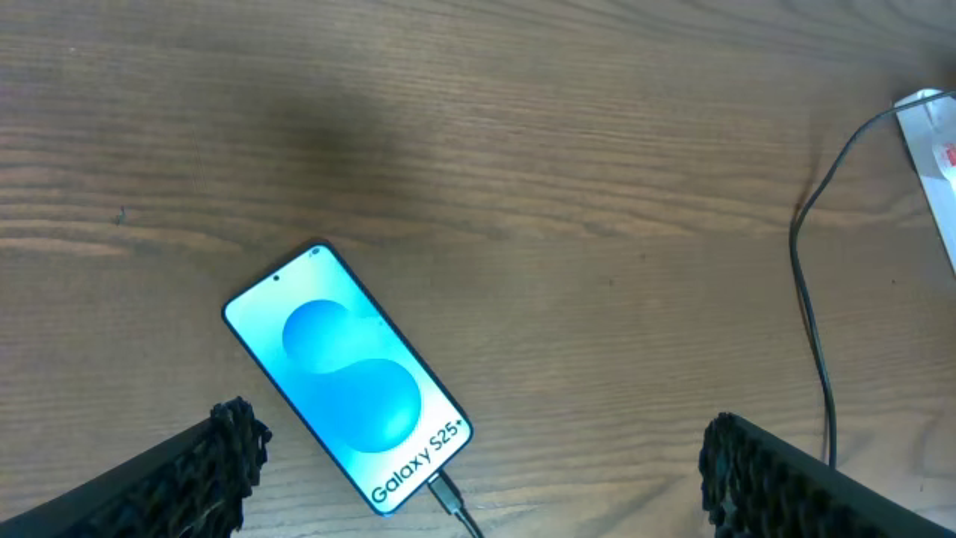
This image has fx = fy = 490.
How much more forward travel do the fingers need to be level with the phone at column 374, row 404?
Approximately 15 cm.
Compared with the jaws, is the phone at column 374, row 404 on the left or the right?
For the phone at column 374, row 404, it's left.
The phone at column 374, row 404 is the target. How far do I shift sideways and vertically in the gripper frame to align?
The gripper should go 6 cm to the left and 13 cm down.
